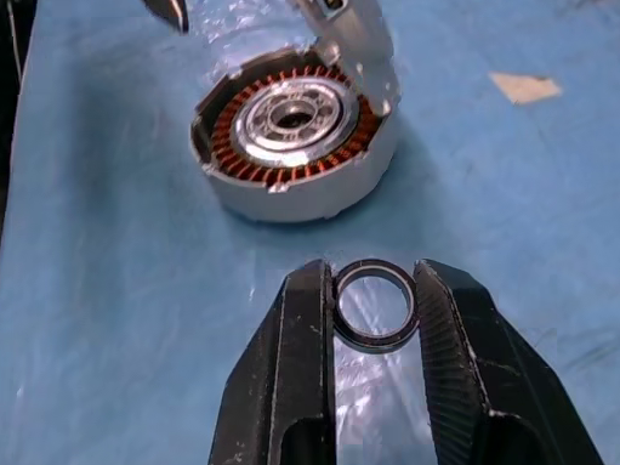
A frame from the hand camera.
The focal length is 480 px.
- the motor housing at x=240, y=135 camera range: 8.3 inches.
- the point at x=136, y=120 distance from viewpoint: 10.9 inches.
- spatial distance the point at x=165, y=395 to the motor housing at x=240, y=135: 4.4 inches.
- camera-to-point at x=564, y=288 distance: 6.6 inches.
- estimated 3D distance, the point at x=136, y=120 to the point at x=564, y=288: 9.3 inches.
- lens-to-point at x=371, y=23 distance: 6.7 inches.
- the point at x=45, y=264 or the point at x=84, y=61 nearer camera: The point at x=45, y=264.
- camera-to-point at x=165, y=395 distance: 6.9 inches.
